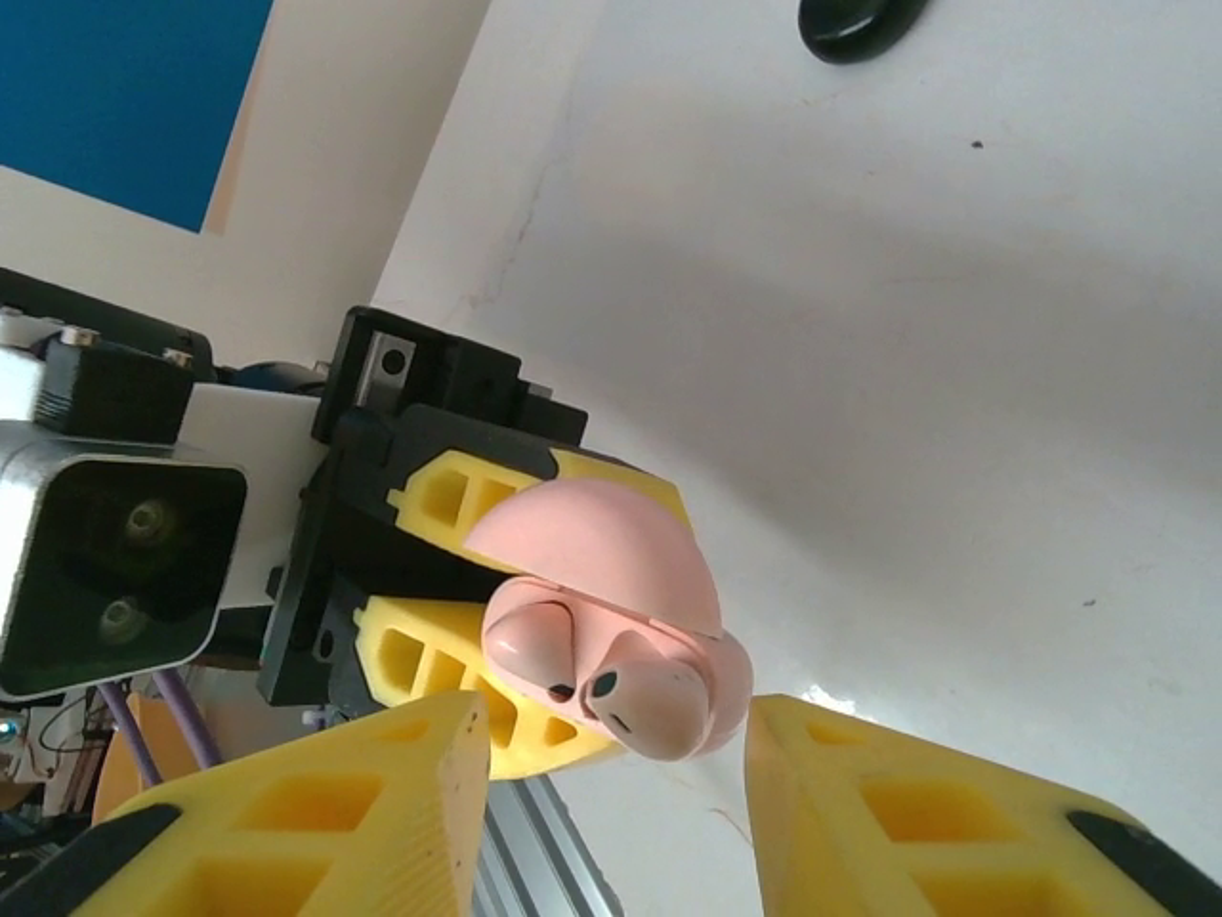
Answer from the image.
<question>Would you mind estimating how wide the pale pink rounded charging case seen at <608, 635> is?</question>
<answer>3.6 cm</answer>
